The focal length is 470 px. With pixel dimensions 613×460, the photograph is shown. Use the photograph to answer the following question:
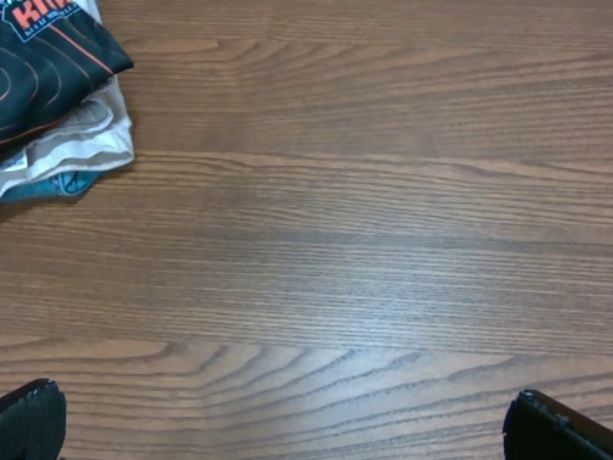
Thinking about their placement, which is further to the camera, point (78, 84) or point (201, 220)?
point (201, 220)

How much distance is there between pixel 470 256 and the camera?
1.217 feet

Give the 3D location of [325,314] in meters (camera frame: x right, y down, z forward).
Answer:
(0.014, 0.063, 0.349)

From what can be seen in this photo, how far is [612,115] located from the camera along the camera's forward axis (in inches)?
16.76

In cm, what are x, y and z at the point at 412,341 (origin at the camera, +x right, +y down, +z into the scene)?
(7.8, 8.2, 34.5)

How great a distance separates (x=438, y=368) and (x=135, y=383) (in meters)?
0.22

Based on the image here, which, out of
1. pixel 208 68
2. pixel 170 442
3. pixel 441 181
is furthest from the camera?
pixel 208 68

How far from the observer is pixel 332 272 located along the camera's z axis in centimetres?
36.2

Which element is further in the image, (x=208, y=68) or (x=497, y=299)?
(x=208, y=68)

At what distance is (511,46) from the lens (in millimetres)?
451

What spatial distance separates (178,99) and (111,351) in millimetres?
223

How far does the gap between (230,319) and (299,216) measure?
0.324 ft

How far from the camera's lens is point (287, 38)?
44.7 centimetres

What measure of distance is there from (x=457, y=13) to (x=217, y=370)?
15.74 inches

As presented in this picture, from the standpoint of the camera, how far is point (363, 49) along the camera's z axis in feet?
1.46

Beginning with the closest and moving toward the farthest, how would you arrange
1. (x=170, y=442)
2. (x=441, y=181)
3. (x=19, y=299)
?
(x=170, y=442)
(x=19, y=299)
(x=441, y=181)

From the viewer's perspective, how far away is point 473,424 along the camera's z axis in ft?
1.07

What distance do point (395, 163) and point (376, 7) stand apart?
17.4cm

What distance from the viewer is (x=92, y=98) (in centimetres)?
34.8

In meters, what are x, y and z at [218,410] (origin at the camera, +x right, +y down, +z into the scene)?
(-0.062, 0.126, 0.321)

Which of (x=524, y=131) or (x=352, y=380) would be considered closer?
(x=352, y=380)

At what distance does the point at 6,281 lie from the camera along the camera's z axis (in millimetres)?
349

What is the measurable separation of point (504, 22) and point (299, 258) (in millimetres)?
314
